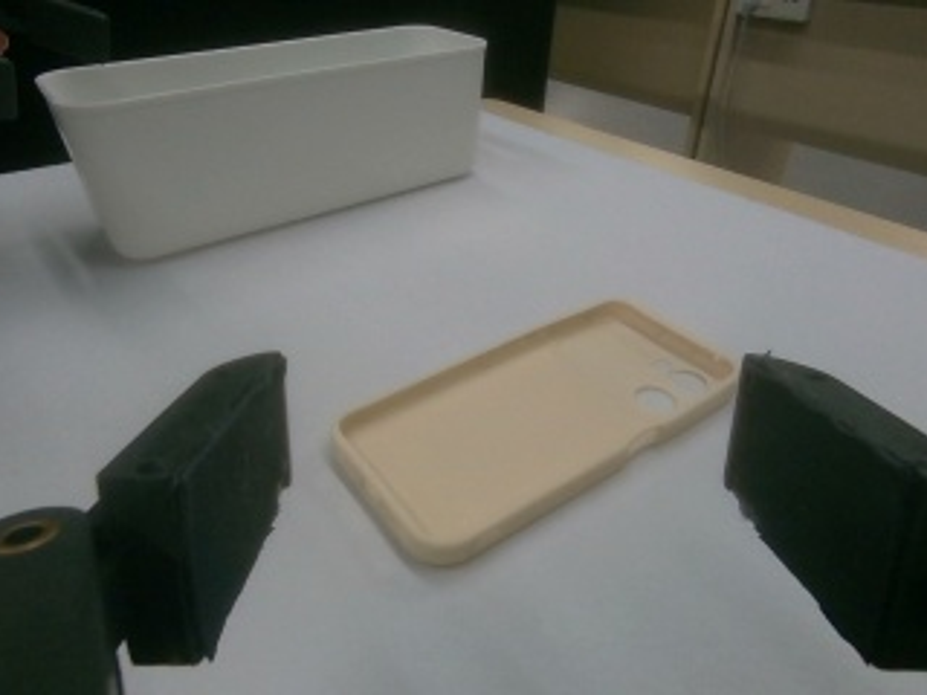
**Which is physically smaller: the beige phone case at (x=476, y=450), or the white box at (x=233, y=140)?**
The beige phone case.

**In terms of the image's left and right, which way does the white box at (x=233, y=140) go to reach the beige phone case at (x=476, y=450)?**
Right.

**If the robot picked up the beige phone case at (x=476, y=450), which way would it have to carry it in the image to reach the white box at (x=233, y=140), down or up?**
Up.

